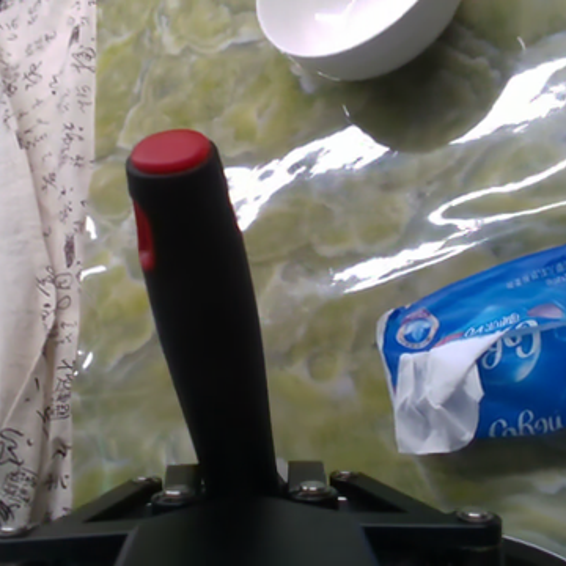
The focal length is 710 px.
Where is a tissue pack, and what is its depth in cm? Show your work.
Location: (508, 354)
Endpoints: (475, 276), (528, 434)
Size in the image = √((528 - 475)² + (434 - 276)²) = 167 px
Actual size ≈ 10.4 cm
Distance from the camera = focal length × actual size / size in the image = 710 × 10.4 / 167 = 44.2 cm
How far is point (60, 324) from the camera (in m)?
0.741
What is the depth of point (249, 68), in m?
0.711
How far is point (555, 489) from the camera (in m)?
0.432
